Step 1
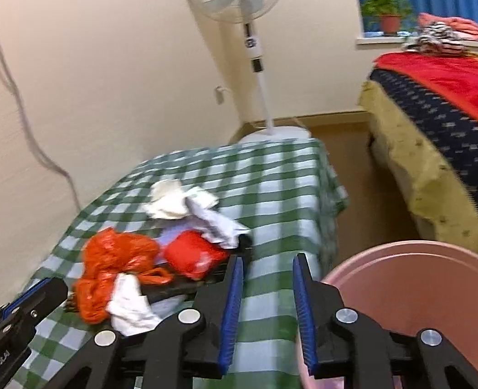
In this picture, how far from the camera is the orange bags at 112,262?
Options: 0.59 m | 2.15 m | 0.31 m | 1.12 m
0.31 m
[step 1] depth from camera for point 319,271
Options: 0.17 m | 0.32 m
0.32 m
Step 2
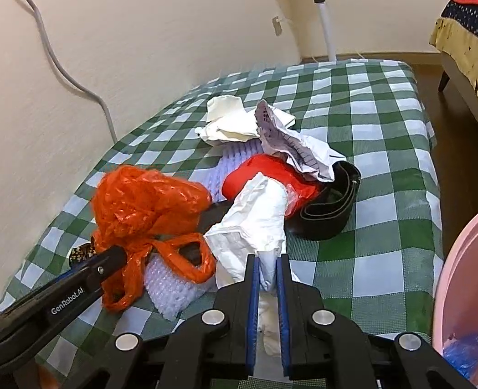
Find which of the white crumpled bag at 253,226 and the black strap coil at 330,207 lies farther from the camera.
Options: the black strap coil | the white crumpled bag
the black strap coil
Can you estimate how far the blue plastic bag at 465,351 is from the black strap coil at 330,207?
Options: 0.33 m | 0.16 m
0.33 m
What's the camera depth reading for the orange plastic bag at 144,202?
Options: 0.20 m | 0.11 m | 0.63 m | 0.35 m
0.20 m
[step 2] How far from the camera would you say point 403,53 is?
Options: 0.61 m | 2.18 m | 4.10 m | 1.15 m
1.15 m
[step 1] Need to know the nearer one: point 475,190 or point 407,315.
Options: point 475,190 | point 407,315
point 475,190
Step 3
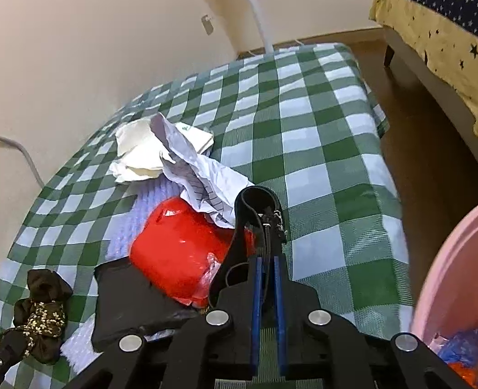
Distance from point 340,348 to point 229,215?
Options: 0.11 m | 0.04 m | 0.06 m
0.11 m
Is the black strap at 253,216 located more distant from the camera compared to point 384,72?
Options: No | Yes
No
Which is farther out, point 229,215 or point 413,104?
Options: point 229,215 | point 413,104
point 413,104
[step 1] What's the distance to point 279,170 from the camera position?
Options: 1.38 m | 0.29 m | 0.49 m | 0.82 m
0.49 m
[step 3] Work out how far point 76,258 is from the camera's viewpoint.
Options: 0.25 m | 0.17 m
0.25 m
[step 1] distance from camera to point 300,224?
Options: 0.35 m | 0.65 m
0.35 m
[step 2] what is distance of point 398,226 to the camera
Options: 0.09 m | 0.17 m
0.17 m
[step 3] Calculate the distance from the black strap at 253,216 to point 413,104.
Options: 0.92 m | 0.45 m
0.92 m
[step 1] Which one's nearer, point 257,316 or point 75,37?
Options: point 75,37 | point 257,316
point 257,316
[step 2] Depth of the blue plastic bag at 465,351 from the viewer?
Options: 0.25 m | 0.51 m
0.25 m
